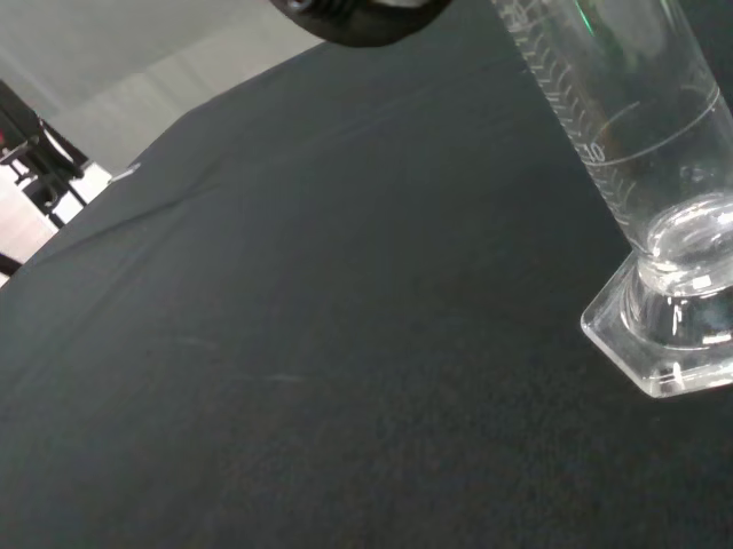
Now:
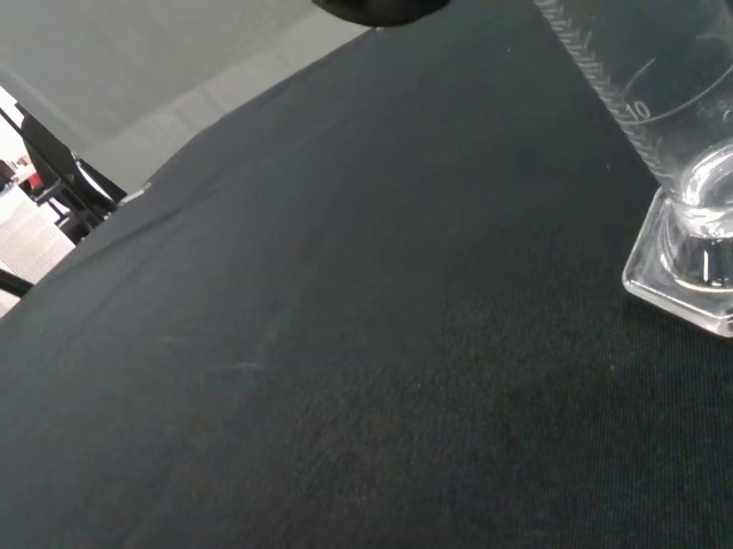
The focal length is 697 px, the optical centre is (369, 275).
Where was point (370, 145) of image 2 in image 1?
[384, 155]
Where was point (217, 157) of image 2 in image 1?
[212, 144]
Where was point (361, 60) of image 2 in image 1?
[361, 54]
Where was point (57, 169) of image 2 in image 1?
[23, 131]
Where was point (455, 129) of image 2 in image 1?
[474, 150]
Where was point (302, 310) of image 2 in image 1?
[335, 326]
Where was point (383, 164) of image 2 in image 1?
[401, 177]
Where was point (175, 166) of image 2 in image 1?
[165, 148]
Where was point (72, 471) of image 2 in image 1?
[108, 473]
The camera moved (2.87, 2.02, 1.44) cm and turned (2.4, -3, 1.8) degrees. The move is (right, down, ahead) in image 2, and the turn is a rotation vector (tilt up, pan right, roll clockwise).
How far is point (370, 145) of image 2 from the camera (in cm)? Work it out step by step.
Same point in image 1: (384, 155)
Lens distortion: small
Corrected for the turn = (384, 155) rotated by (-2.4, 3, -1.8) degrees = (417, 184)
Shift in x = 417 - 370 = 47 px
Pixels from centre = 417 - 369 = 48 px
Depth = (focal length * move right - pixels from centre * move ahead) / shift = (697 * 2.87 - 48 * 1.44) / 47 = (2000.39 - 69.12) / 47 = 1931.27 / 47 = 41.1 cm
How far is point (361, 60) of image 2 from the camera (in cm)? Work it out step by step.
Same point in image 1: (361, 54)
Lens distortion: small
Corrected for the turn = (361, 54) rotated by (-2.4, 3, -1.8) degrees = (391, 85)
Shift in x = 391 - 361 = 30 px
Pixels from centre = 391 - 369 = 22 px
Depth = (focal length * move right - pixels from centre * move ahead) / shift = (697 * 2.87 - 22 * 1.44) / 30 = (2000.39 - 31.68) / 30 = 1968.71 / 30 = 65.6 cm
